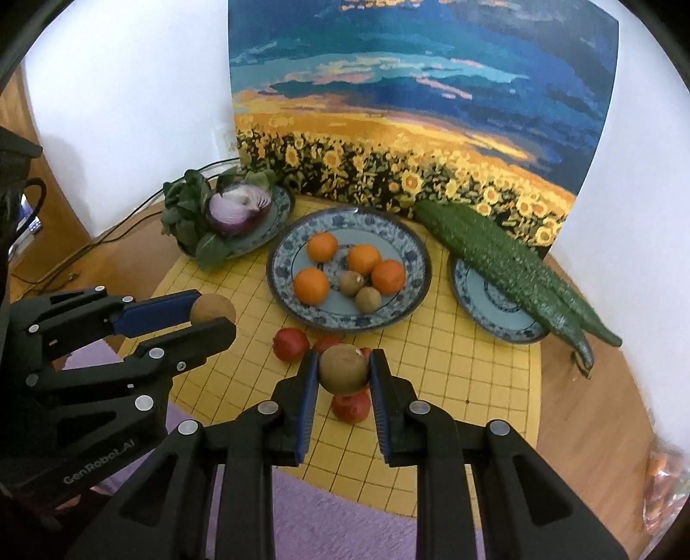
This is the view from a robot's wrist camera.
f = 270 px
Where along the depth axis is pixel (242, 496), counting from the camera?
The depth is 43mm.

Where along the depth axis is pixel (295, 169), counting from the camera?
The depth is 359mm.

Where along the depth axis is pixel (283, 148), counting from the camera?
The depth is 338mm.

